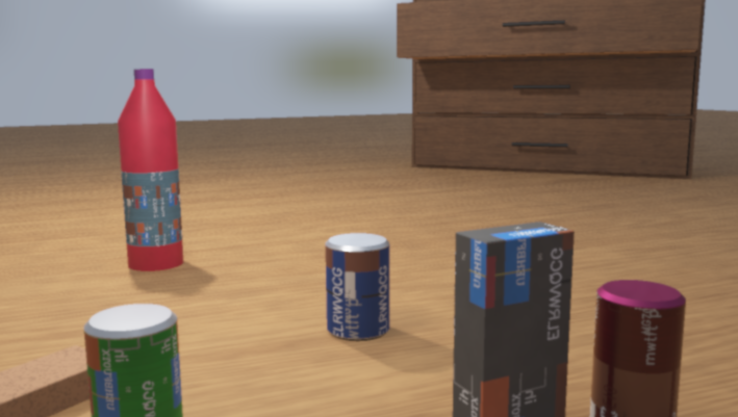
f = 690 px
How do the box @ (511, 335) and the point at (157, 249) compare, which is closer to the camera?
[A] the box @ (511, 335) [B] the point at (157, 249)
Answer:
[A] the box @ (511, 335)
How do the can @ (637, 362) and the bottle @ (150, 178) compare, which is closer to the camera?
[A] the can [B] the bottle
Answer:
[A] the can
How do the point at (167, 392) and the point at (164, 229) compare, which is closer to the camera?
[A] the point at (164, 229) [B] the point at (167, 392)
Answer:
[B] the point at (167, 392)
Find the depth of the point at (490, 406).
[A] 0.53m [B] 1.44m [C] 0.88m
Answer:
[A] 0.53m
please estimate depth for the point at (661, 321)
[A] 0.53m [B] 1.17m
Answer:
[A] 0.53m
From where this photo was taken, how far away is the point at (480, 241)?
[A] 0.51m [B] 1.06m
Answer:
[A] 0.51m
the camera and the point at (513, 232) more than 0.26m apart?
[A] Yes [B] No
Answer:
[A] Yes
